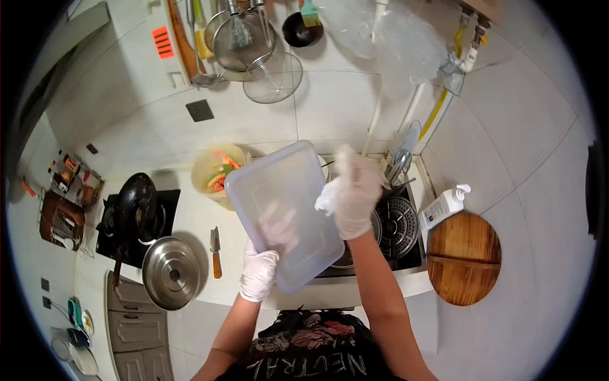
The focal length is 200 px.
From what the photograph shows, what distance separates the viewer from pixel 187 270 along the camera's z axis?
0.602 metres

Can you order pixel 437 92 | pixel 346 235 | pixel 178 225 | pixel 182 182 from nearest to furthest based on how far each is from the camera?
pixel 346 235, pixel 437 92, pixel 178 225, pixel 182 182

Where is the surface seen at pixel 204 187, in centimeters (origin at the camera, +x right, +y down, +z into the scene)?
(-33.8, -1.0, 61.0)

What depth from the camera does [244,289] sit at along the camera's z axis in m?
0.294

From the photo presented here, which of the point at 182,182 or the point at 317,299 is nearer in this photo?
the point at 317,299

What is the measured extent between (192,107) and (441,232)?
1.003 metres

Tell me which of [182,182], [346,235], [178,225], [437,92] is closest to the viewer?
[346,235]

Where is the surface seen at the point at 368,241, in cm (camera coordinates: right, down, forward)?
(10.2, 8.0, 29.1)

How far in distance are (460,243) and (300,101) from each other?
72.5 centimetres

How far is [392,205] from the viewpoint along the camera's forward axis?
837 mm

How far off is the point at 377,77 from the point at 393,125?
27.9 centimetres

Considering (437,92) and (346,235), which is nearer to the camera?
(346,235)

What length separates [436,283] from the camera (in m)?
0.554

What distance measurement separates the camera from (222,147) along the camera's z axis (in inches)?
26.04

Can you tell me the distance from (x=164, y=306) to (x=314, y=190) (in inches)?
29.49

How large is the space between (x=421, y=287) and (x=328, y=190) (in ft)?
2.059

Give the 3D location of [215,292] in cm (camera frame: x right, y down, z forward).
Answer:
(-32.6, 37.9, 59.8)

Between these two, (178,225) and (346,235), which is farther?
(178,225)

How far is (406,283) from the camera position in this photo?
2.115ft

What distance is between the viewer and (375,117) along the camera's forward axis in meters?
0.607

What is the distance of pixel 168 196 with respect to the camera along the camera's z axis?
0.780 m

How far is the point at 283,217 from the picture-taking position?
13.84 inches

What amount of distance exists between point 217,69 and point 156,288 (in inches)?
32.97
